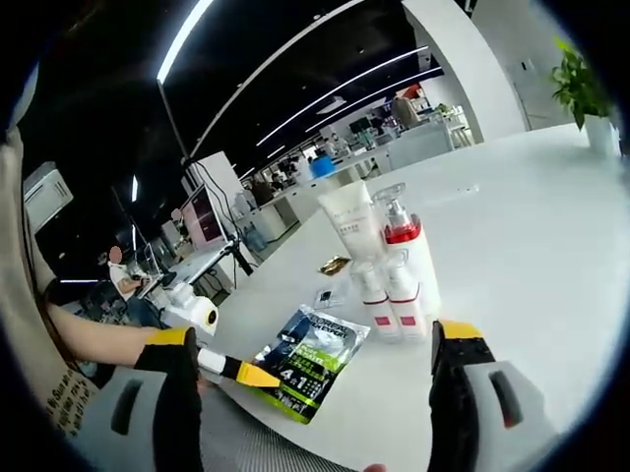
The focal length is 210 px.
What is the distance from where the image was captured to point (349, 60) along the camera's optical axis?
2863 millimetres

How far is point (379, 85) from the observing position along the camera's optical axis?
4224 millimetres

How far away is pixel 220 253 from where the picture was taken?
65.1 centimetres

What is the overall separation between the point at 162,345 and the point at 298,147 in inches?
219.75

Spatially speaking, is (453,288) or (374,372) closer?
(374,372)

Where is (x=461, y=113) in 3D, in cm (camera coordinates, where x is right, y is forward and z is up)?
(310.6, 296.0, 256.8)

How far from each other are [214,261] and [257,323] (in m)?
0.32

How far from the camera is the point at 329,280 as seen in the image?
427mm

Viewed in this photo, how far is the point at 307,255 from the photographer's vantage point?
2.008 feet

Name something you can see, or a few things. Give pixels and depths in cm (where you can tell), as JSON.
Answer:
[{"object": "potted plant", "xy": [581, 88]}, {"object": "white table", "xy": [532, 227]}, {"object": "red collar", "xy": [402, 236], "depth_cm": 19.0}, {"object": "white tube", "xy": [346, 220], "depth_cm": 22.3}]

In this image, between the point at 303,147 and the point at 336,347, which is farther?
the point at 303,147

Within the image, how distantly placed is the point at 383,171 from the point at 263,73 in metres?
2.42

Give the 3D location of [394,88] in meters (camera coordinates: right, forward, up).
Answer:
(2.128, 4.152, 3.901)

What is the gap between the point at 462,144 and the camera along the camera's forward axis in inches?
83.36

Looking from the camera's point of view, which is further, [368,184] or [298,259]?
[368,184]

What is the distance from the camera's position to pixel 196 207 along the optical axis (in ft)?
2.39

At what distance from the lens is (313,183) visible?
283.7 cm

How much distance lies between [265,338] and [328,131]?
557.1 centimetres
